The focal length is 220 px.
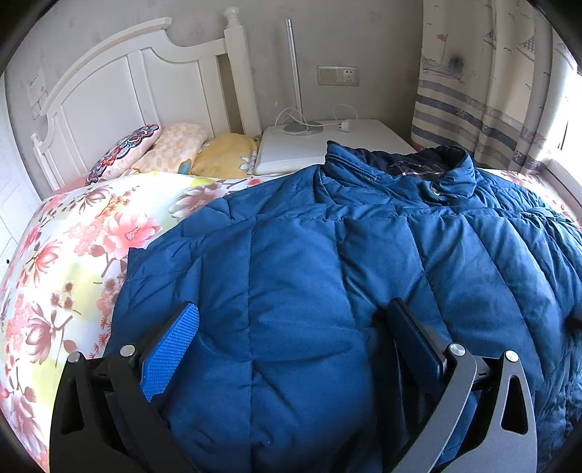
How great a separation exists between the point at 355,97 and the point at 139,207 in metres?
0.943

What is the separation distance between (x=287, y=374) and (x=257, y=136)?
3.040 feet

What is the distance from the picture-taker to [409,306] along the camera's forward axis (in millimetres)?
112

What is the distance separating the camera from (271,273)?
131 millimetres

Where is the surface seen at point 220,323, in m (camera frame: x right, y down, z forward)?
(-0.038, 0.045, 0.111)

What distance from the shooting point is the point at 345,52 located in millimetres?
656

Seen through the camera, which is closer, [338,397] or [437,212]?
[338,397]

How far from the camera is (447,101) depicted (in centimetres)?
50.4

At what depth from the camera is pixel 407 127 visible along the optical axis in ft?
2.934

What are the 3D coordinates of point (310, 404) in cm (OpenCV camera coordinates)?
(0.8, 7.2, 7.9)

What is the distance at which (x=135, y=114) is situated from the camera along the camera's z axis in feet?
2.358

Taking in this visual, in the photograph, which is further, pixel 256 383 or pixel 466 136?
pixel 466 136

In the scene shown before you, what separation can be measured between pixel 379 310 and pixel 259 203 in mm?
143

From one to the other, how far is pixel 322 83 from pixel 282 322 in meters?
0.967

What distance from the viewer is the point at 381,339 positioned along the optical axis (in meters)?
0.100

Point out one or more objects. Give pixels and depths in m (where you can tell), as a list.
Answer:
- white nightstand [309, 146]: 0.690 m
- floral bedspread [73, 247]
- striped curtain [483, 91]
- white headboard [120, 84]

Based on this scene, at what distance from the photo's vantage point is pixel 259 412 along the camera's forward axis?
0.249ft

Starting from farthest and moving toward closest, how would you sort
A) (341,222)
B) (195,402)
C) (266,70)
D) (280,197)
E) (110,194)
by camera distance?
1. (266,70)
2. (110,194)
3. (280,197)
4. (341,222)
5. (195,402)
